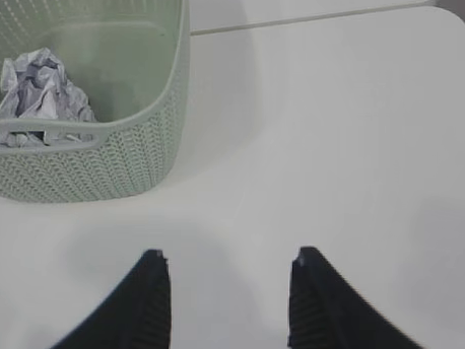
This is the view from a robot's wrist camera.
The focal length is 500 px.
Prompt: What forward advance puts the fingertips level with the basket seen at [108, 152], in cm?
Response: 14.3

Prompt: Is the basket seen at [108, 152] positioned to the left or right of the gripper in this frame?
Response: left

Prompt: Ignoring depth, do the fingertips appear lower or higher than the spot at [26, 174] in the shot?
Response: lower

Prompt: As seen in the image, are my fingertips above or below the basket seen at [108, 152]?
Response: below

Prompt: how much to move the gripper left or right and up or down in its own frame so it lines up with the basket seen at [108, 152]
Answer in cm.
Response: left 6.0 / down 3.3

